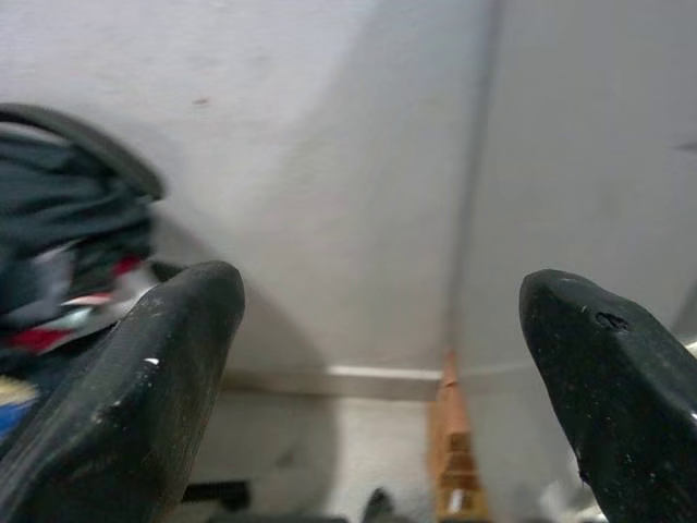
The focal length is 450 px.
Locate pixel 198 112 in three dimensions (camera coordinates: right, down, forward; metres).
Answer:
(-0.221, -0.216, 0.647)

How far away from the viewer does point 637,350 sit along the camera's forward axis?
6.4 cm

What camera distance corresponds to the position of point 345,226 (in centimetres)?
76.6

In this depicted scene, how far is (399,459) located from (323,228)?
486 mm

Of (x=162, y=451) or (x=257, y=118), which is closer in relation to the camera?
(x=162, y=451)

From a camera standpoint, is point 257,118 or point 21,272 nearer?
point 21,272

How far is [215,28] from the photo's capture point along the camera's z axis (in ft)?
1.897

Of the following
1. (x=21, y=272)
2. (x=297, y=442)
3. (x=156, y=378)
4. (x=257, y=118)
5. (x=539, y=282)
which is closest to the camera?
(x=156, y=378)

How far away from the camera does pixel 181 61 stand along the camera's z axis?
0.606 m

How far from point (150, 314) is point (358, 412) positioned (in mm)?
941

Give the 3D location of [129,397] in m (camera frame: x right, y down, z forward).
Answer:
(-0.028, 0.017, 0.056)

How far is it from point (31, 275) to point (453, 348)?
2.097ft

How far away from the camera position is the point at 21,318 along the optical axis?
470 millimetres

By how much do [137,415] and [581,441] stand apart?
7.2 cm

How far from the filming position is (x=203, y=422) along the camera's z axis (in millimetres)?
81

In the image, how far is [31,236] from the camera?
0.472 m

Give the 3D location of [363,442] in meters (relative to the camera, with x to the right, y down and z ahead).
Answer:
(0.027, 0.373, 0.902)

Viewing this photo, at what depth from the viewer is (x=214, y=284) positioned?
0.086 m

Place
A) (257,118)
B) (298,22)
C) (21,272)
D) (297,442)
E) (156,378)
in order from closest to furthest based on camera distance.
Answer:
(156,378), (21,272), (298,22), (257,118), (297,442)

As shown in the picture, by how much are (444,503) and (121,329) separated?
863 millimetres

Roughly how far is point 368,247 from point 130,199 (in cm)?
39.1

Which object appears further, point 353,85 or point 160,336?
point 353,85

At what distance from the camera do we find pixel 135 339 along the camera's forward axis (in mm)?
64
